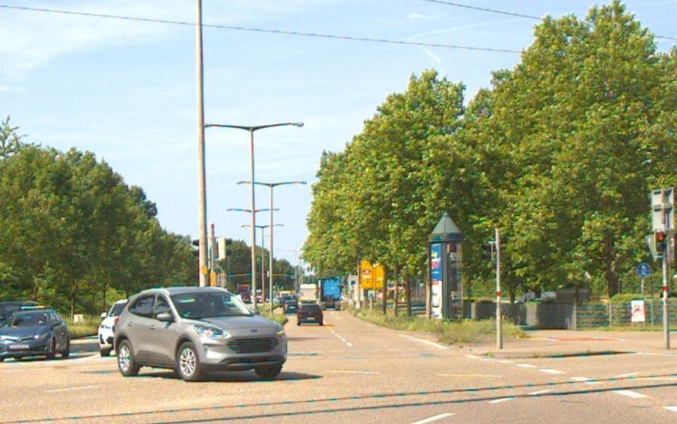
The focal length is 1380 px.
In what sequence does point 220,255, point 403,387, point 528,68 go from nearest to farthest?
point 403,387 → point 220,255 → point 528,68

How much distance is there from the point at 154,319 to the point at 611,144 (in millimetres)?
47751

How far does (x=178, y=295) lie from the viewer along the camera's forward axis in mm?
26261

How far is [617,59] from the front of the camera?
71.5 m

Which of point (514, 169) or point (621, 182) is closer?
point (621, 182)

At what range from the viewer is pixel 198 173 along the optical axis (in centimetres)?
3451

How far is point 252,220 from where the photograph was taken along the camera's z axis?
2766 inches

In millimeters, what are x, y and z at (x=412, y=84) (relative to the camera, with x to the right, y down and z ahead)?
(3939, -6503, 75658)

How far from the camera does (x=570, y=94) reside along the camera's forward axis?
71.1 meters

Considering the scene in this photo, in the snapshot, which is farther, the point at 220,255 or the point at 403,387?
the point at 220,255

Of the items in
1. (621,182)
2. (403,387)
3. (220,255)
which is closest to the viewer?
(403,387)

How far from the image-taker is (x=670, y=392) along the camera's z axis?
20080 millimetres

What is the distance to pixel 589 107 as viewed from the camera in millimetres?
70534

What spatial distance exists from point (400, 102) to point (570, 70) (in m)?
8.93

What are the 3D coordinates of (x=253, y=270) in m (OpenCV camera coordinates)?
(-4.30, 2.82, 70.03)

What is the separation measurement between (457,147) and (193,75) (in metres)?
39.6

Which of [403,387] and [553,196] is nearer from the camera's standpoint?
[403,387]

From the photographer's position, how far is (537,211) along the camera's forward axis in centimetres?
7031

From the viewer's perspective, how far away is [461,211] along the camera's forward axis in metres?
75.6

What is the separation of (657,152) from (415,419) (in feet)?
187

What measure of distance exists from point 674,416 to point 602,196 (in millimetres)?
54597

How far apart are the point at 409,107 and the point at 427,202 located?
590 centimetres

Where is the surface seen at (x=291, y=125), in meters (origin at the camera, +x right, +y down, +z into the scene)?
(-2.41, -4.17, 70.52)
